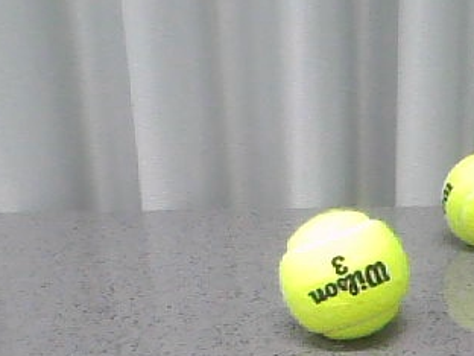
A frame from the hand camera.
Question: The ball seen at (344, 270): how wide? Measure in inches.
Answer: 2.5

Question: How far does the ball seen at (344, 270) lie from the point of view of this shot? Measure in inches.
Answer: 14.1

